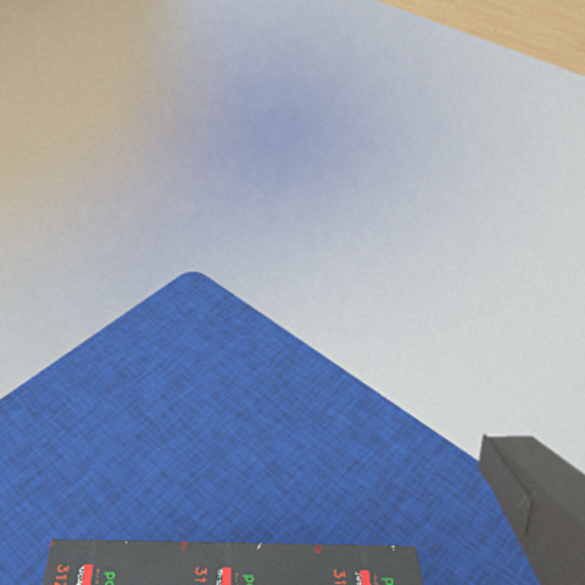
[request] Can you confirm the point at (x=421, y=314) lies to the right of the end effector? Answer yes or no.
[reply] Yes
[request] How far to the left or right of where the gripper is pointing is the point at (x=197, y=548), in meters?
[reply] Close to 0.008 m to the left.
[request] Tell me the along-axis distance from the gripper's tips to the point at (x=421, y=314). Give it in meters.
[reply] 0.386 m from the fingertips.
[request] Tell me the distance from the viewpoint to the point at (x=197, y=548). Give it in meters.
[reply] 0.309 m.
